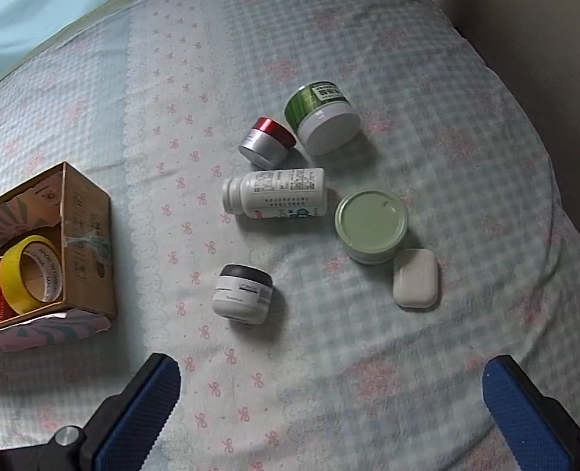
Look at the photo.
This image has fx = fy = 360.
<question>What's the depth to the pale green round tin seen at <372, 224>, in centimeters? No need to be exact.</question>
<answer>Roughly 33 centimeters</answer>
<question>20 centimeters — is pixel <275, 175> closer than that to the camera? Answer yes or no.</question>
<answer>No</answer>
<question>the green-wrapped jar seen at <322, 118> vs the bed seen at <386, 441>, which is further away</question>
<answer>The green-wrapped jar</answer>
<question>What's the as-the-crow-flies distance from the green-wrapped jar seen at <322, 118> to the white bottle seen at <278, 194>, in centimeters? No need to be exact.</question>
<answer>Roughly 9 centimeters</answer>
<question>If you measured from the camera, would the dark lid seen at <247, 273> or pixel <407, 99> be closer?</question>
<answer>The dark lid seen at <247, 273></answer>
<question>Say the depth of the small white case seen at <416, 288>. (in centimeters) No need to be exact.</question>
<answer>Roughly 32 centimeters</answer>
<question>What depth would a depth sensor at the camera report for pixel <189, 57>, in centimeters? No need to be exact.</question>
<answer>Roughly 50 centimeters</answer>
